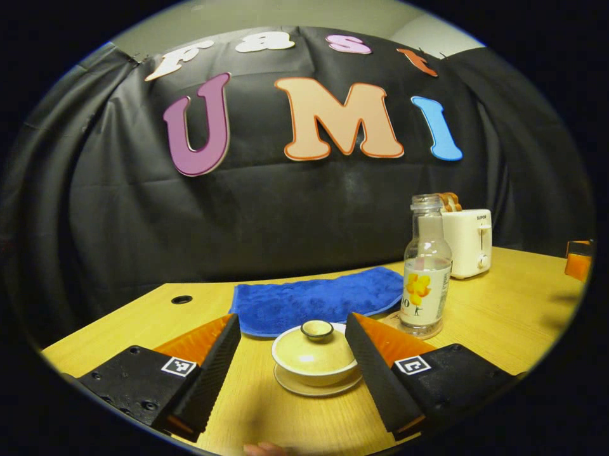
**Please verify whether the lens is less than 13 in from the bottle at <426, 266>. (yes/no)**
Yes

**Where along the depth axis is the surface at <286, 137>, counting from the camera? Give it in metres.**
Approximately 0.470 m.

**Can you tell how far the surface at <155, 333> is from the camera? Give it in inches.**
8.7 in, roughly.

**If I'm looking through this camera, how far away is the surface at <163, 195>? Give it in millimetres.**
Its depth is about 492 mm.

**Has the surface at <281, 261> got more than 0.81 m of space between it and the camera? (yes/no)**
No

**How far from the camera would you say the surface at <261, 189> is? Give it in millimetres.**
Somewhere near 497 mm.

